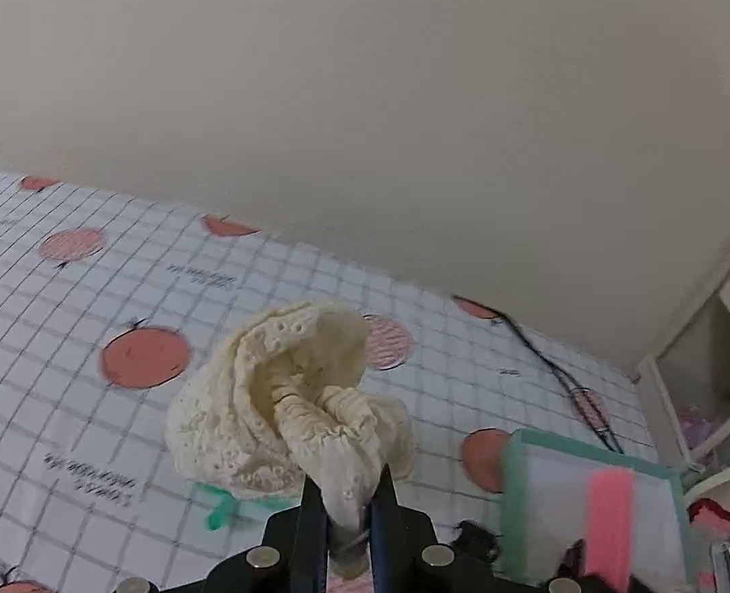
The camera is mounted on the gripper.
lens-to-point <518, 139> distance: 0.334 m.
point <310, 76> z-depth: 0.307 m.
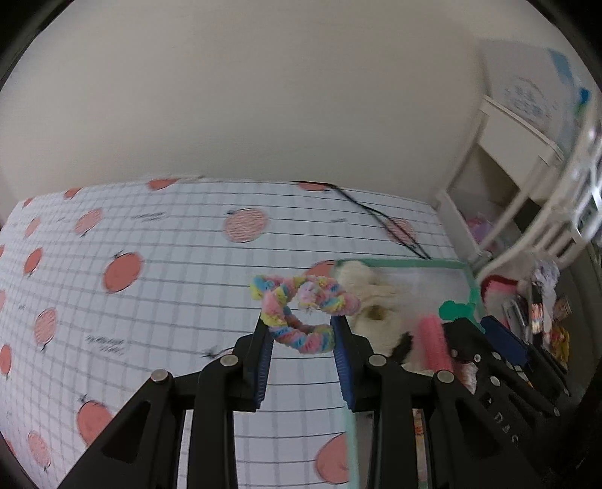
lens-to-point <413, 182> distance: 0.411 m.
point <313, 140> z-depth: 0.324 m.
